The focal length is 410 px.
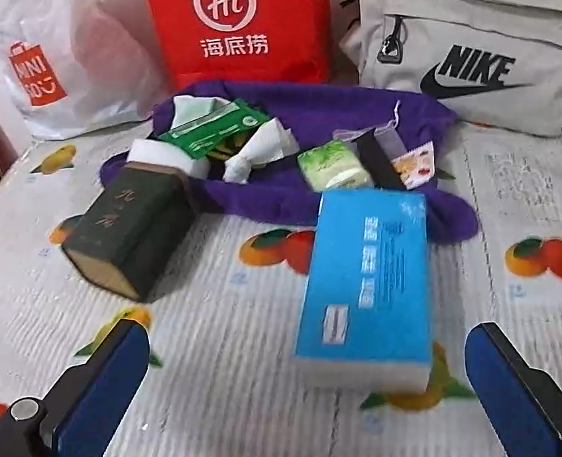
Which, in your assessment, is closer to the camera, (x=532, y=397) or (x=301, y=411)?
(x=532, y=397)

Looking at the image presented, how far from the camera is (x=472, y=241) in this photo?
35.1 centimetres

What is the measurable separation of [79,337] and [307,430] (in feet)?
0.73

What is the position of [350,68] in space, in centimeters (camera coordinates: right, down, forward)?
(10.6, -24.8, 59.3)

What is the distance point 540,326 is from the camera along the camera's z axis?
0.929 feet

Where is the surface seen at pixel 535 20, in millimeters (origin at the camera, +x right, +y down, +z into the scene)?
(311, -256, 382)

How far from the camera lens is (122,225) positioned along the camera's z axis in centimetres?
33.9

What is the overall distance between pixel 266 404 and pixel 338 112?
0.37m

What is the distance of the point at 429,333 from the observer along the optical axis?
24.4 cm

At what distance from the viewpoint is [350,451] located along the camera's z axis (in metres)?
0.25

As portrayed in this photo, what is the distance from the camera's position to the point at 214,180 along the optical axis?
0.40 meters

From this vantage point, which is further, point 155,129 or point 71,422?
point 155,129

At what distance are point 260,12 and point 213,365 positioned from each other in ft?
1.34

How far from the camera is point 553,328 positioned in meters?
0.28

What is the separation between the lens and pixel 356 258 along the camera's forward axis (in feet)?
0.94

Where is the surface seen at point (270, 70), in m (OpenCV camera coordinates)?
(-0.017, -0.212, 0.522)

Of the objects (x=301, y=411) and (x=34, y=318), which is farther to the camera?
(x=34, y=318)

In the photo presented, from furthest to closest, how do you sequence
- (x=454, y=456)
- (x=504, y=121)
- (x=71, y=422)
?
(x=504, y=121)
(x=454, y=456)
(x=71, y=422)

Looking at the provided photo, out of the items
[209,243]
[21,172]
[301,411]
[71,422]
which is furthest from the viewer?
[21,172]

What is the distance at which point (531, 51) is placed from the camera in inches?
15.47

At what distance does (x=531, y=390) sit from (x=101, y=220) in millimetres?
353

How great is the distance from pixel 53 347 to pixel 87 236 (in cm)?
11.3

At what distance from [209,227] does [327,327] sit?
196 millimetres
